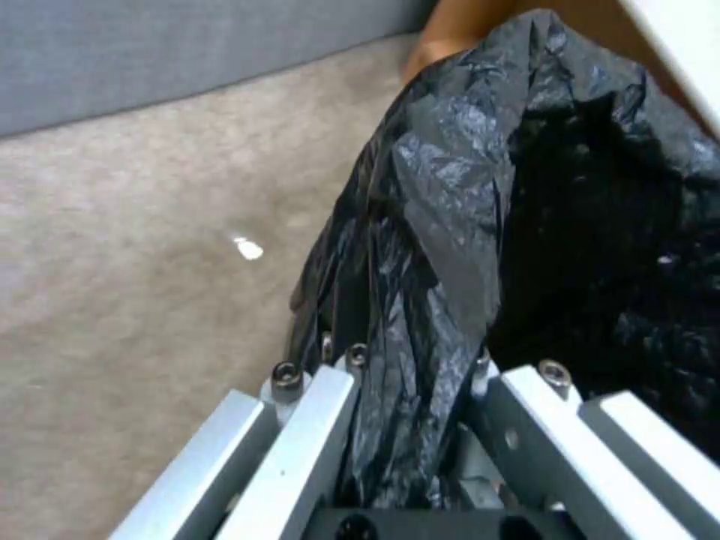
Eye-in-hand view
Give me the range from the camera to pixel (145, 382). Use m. 0.31 m
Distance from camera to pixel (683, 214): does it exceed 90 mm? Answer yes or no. Yes
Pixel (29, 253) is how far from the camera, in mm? 299 mm
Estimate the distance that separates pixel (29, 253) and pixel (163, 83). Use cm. 17 cm
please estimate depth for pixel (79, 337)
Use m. 0.30 m
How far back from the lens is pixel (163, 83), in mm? 383 mm
